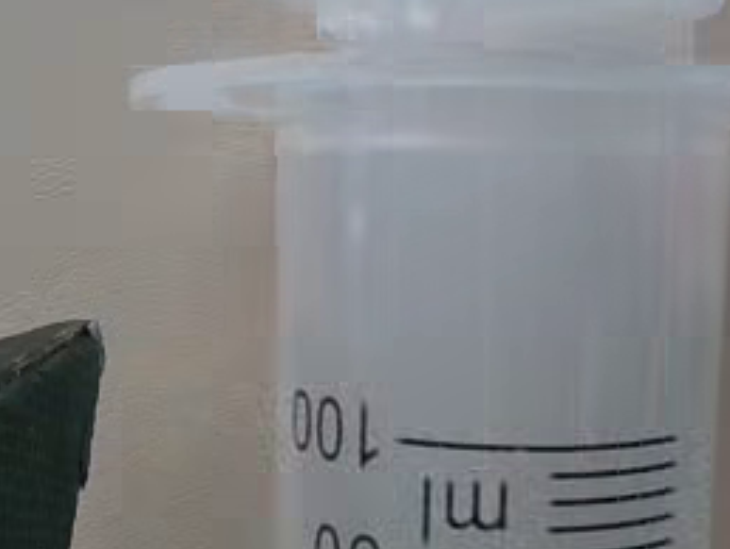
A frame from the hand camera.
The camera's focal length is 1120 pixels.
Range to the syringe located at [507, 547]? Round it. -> 0.08 metres or so.
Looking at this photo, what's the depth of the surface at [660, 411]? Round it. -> I'd say 0.08 metres.
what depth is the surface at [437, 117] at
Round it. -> That's 0.08 metres.
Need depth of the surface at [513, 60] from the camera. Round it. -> 0.08 metres.
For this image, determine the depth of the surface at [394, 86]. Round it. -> I'd estimate 0.08 metres.
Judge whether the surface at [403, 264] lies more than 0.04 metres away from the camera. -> Yes
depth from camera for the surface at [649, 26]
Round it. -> Estimated at 0.09 metres.
